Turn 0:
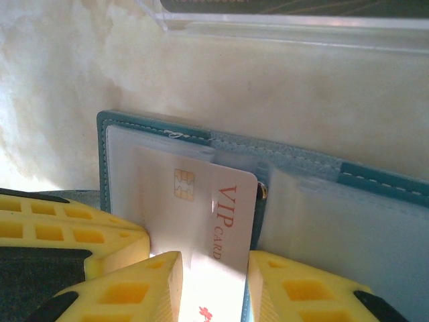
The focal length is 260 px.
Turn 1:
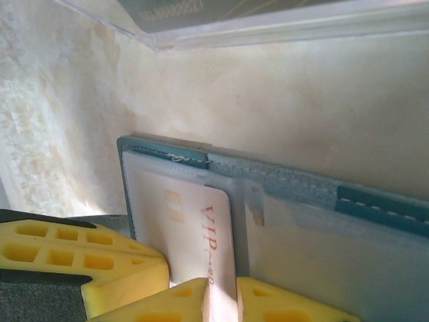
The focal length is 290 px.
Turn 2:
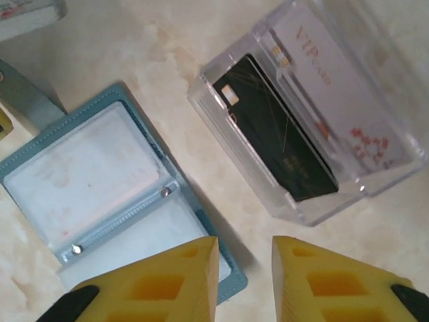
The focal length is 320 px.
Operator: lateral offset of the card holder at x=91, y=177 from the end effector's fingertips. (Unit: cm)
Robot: 9.9 cm to the left
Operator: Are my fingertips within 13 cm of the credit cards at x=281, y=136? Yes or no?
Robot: yes
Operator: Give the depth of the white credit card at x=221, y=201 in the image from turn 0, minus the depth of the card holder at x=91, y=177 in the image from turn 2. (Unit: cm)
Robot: -11.6 cm
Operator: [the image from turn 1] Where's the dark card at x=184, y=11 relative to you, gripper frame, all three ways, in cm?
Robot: 1.0 cm to the left / 7.9 cm up / 1.9 cm forward
